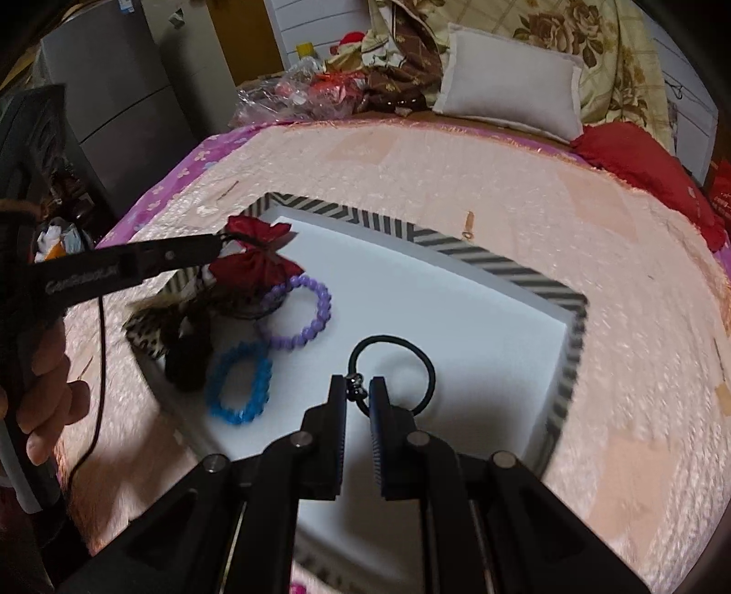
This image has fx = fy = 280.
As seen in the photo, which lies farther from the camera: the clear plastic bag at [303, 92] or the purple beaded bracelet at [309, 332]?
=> Between the clear plastic bag at [303, 92] and the purple beaded bracelet at [309, 332], the more distant from the lens is the clear plastic bag.
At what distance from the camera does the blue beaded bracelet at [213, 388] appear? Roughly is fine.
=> The range from the camera to the blue beaded bracelet at [213, 388] is 195 mm.
